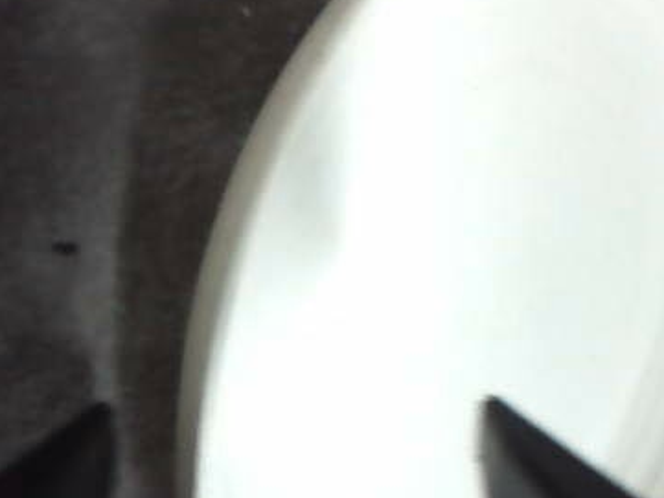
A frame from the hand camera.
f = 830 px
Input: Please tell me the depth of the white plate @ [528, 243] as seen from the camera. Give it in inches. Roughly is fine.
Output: 8 inches.
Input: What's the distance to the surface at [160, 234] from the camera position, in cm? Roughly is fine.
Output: 13 centimeters.
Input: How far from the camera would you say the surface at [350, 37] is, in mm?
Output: 116 millimeters.
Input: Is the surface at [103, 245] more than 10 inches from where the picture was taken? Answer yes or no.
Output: No.
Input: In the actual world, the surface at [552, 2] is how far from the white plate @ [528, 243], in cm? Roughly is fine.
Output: 5 centimeters.
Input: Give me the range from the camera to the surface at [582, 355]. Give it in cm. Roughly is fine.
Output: 22 centimeters.
